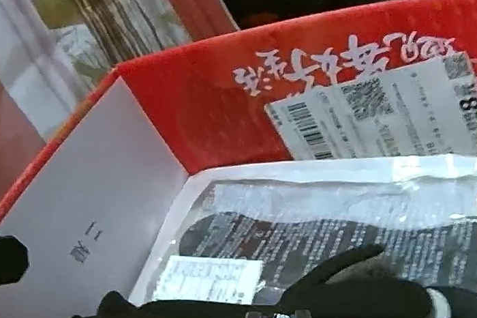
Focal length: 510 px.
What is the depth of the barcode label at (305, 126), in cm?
33.5
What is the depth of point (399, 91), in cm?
27.0
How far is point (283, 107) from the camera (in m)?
0.307
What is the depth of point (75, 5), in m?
0.578
